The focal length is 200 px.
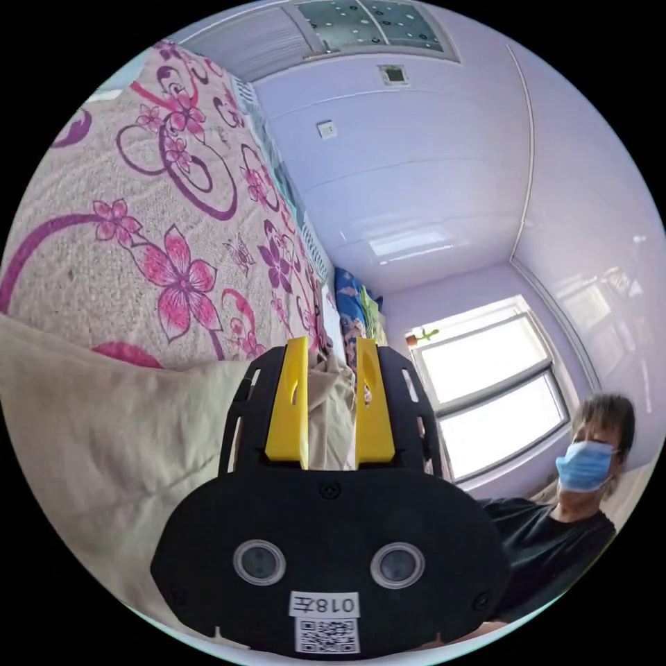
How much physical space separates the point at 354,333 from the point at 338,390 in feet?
2.139

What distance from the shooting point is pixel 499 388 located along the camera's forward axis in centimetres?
145.2

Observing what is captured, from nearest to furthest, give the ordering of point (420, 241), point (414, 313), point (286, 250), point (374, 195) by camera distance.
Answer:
point (286, 250)
point (374, 195)
point (420, 241)
point (414, 313)

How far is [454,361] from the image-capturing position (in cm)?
169.5

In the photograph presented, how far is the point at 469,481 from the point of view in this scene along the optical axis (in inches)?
47.52

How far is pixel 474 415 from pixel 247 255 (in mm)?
2262

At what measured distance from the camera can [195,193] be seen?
19.9cm

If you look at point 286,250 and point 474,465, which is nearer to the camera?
point 286,250

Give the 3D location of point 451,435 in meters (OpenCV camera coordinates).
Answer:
(1.170, 0.946, 1.616)

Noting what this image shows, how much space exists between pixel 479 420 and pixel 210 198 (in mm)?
2421

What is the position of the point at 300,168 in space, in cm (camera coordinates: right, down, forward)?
(-23.4, -115.8, 100.5)

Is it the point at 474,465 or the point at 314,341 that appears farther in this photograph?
the point at 474,465

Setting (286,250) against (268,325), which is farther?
(286,250)

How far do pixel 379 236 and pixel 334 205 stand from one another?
1.621 feet

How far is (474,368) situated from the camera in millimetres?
1601

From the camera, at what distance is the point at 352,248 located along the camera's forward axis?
63.72 inches

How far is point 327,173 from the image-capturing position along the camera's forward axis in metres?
1.061

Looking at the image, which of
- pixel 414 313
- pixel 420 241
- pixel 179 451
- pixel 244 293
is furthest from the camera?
pixel 414 313

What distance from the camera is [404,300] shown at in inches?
81.27

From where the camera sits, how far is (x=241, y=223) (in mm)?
331

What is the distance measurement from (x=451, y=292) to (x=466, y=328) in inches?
17.53

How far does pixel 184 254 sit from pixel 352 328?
1.117 meters

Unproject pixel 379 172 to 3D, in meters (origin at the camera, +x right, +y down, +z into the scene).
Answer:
(0.319, -1.204, 1.079)
